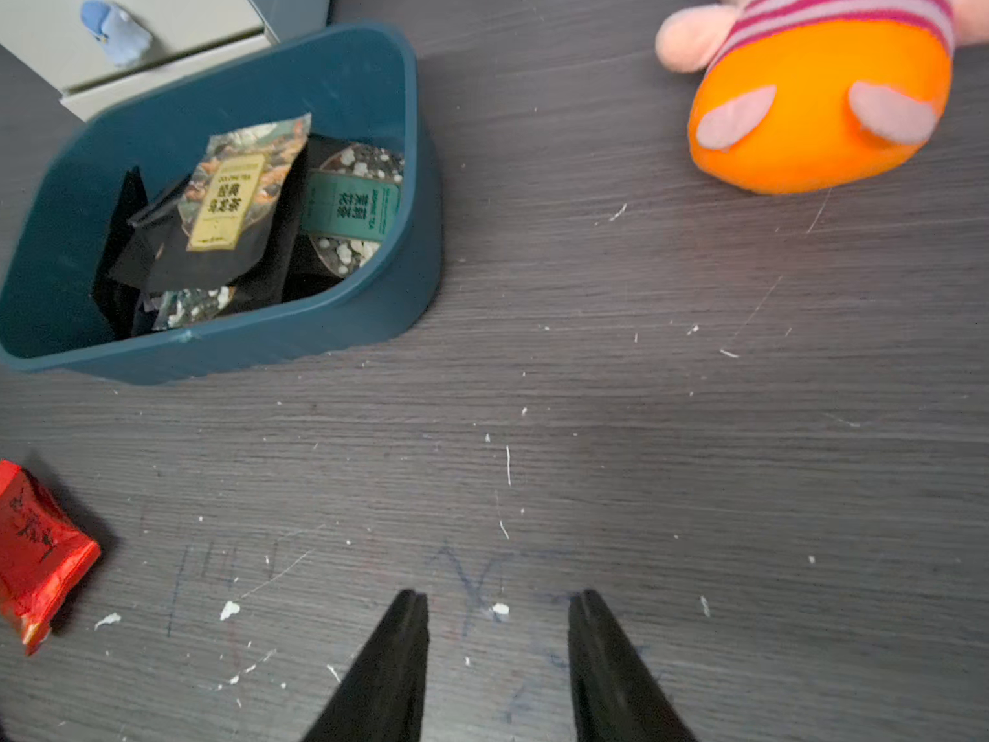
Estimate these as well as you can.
To line up with the red sachet seen at 30,554, the gripper must shift left.
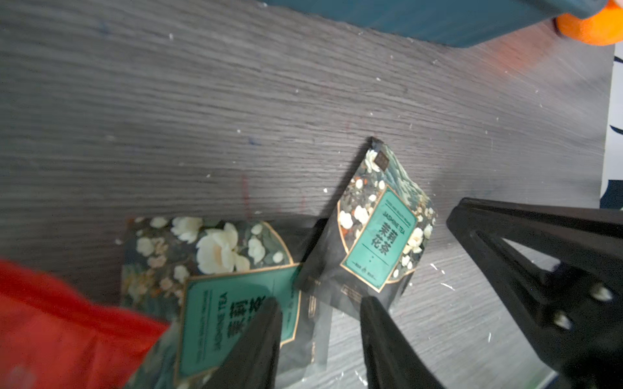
To line up with the green label seen at 375,254, the gripper must shift right.
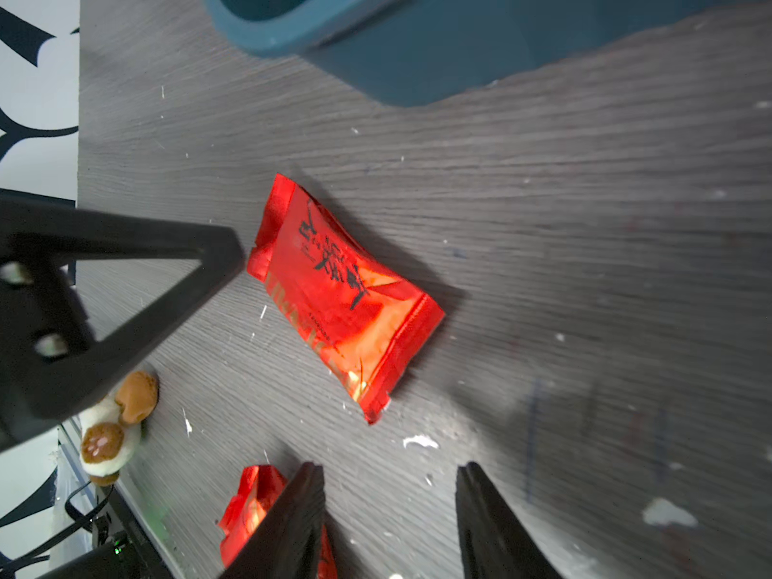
To line up with the red sachet seen at 359,312, the gripper must shift left.
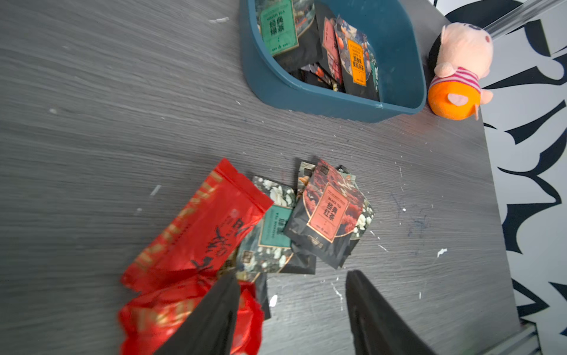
To line up with the red tea bag seen at 193,245, the gripper must shift left.
